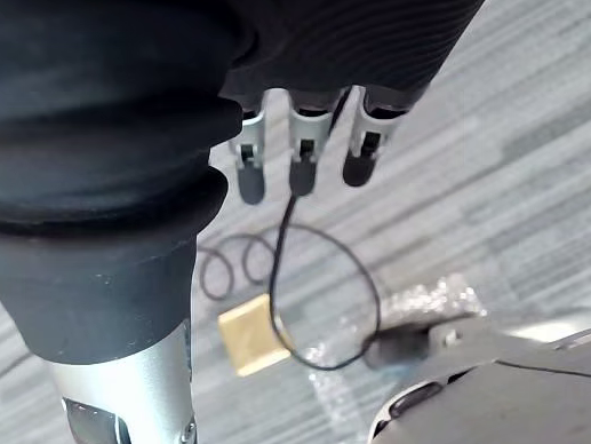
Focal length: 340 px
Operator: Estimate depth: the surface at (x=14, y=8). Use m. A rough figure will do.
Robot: 0.03
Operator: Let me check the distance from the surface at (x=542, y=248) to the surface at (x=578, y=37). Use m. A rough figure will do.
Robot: 0.35
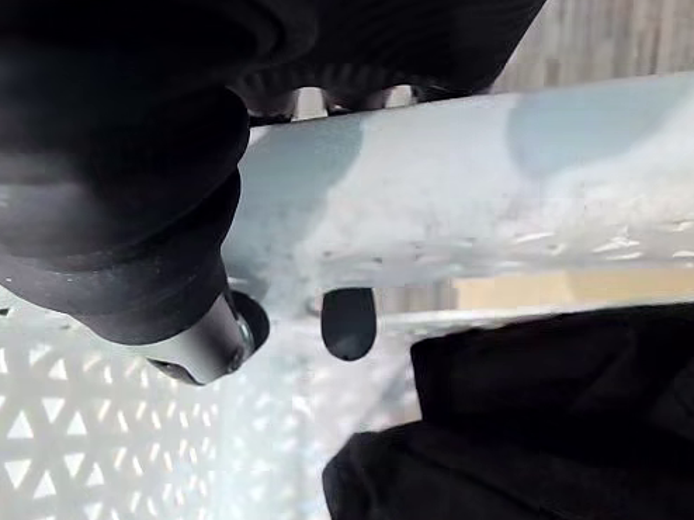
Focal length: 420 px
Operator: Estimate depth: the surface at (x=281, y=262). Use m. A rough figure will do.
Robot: 0.10
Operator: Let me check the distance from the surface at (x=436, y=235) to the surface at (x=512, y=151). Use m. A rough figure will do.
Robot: 0.02
